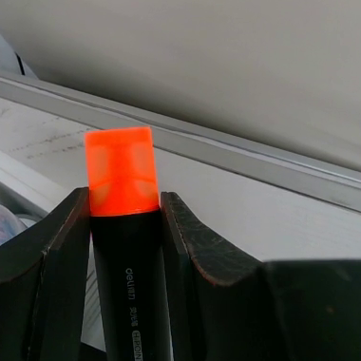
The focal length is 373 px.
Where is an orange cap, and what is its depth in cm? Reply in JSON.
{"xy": [118, 171], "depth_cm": 13.1}
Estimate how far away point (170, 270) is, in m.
0.100
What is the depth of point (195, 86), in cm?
35.2
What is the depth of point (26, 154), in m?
0.393
